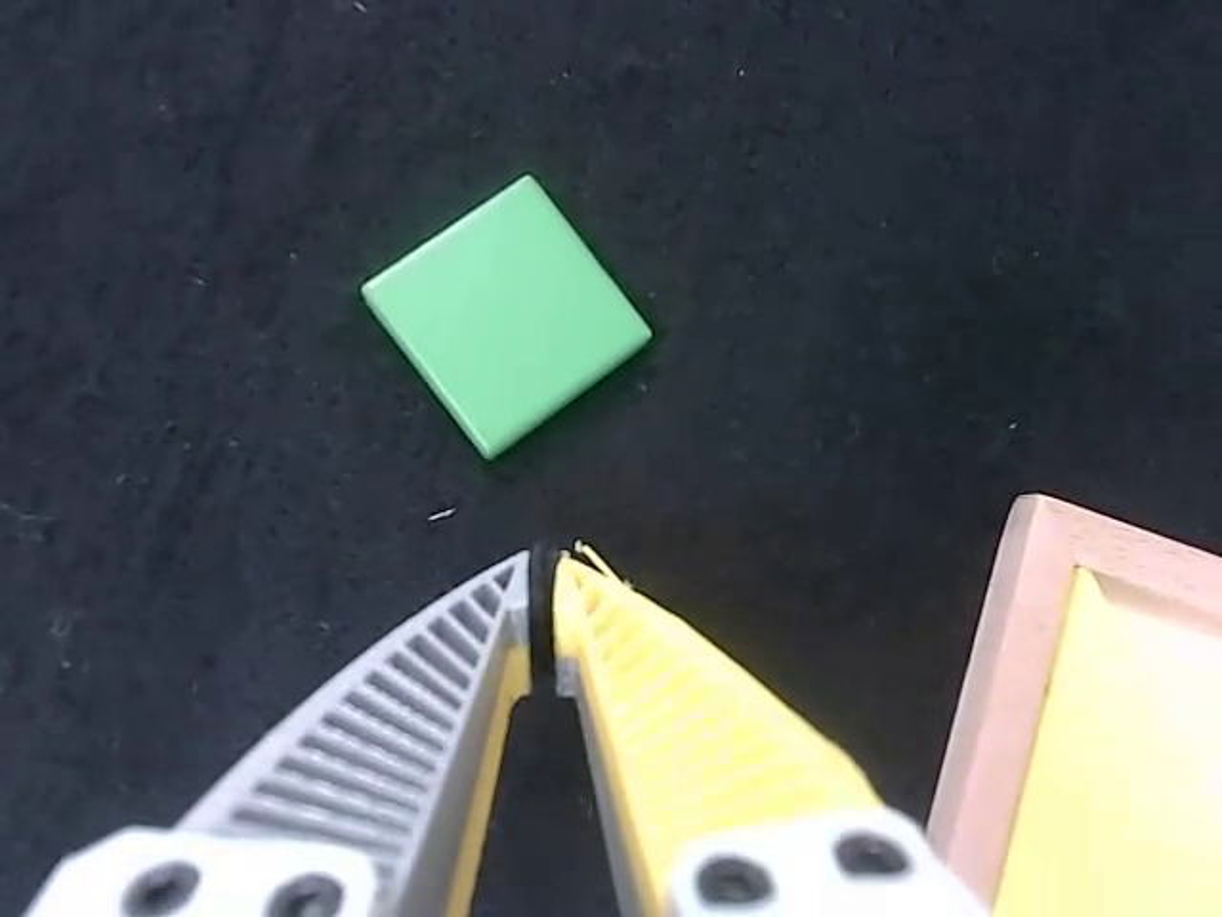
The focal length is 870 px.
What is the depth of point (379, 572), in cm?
14.4
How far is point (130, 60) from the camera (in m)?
0.149
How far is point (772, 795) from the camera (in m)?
0.086
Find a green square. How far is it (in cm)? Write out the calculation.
Position in the image: (506, 316)
Edges: (443, 229), (572, 402)
Apparent span = √((572 − 443)² + (402 − 229)²) = 216 px
Physical span ≈ 3.6 cm
Depth = focal length × physical span ÷ apparent span = 870 × 3.6 ÷ 216 = 14.5 cm
